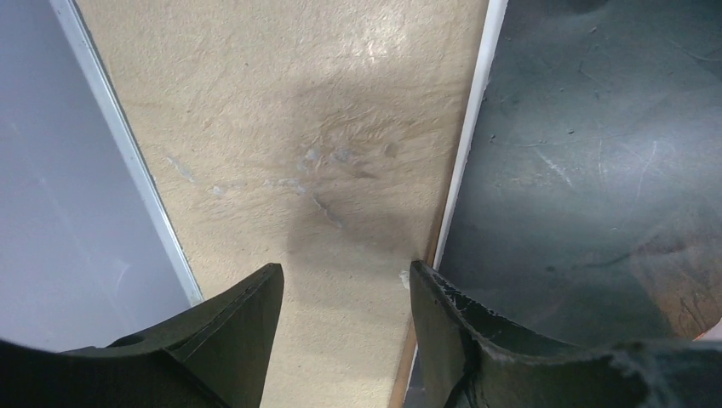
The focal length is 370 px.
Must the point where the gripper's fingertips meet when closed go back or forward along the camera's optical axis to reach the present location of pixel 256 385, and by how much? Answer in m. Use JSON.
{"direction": "back", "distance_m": 0.039}

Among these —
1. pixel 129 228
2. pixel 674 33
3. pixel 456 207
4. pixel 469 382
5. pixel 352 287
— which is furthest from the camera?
pixel 129 228

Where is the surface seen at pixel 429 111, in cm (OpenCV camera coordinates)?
(2.1, -3.2, 12.1)

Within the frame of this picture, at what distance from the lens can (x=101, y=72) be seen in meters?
0.140

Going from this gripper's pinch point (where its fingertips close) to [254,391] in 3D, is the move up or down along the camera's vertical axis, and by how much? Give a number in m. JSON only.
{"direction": "down", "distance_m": 0.029}

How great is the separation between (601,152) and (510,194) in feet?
0.099

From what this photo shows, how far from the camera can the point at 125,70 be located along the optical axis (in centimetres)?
13.5

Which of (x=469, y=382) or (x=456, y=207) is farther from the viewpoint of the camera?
(x=456, y=207)

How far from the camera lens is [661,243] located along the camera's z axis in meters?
0.125

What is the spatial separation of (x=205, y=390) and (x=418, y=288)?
3.01 inches

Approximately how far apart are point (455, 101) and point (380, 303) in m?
0.092

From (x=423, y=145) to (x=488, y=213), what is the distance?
34mm

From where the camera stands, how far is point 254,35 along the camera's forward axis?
12.0 centimetres

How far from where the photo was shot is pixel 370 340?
0.176m

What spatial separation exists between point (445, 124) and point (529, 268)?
0.065 m

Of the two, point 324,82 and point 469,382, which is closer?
point 469,382

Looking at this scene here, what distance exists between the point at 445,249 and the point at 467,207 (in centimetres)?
2.0

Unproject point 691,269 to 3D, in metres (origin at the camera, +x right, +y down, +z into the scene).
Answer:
(0.114, 0.022, 0.127)

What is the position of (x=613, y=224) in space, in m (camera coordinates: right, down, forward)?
(0.085, 0.006, 0.125)

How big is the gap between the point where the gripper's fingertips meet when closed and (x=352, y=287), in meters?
0.018

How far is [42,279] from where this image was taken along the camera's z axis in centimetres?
16.6

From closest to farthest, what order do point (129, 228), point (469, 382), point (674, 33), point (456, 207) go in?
point (469, 382) < point (674, 33) < point (456, 207) < point (129, 228)

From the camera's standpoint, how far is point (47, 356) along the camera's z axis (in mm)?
40

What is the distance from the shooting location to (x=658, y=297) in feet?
0.441

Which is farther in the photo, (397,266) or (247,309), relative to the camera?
(397,266)

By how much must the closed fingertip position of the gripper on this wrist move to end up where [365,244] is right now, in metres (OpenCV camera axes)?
(0.007, -0.010, 0.002)

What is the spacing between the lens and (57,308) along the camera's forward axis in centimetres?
17.3
